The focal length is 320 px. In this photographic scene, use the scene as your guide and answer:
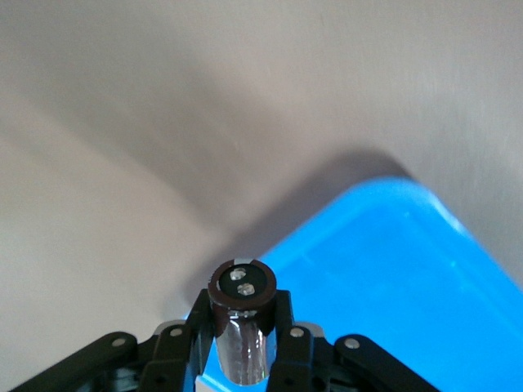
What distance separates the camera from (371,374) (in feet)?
0.309

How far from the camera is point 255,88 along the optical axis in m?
0.190

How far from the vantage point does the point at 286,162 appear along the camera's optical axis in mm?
210

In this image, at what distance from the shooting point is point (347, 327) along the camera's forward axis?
0.875 ft

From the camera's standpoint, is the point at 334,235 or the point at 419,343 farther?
the point at 419,343

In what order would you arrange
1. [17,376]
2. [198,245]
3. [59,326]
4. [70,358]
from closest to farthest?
[70,358], [198,245], [59,326], [17,376]

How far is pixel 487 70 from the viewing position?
167 mm

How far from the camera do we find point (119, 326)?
1.062 feet

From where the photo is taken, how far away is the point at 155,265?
27.4 cm

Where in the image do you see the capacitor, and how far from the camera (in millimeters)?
(242,326), 133 millimeters

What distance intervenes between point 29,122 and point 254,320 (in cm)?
21.7

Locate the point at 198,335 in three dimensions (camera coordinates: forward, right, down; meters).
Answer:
(0.123, -0.026, 0.053)

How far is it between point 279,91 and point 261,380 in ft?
0.522

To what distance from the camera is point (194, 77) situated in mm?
193

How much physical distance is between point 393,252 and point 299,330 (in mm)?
132

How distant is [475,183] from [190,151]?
18.5cm

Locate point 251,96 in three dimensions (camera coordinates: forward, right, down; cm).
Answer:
(19.3, -0.8, -6.3)

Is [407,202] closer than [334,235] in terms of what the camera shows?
Yes
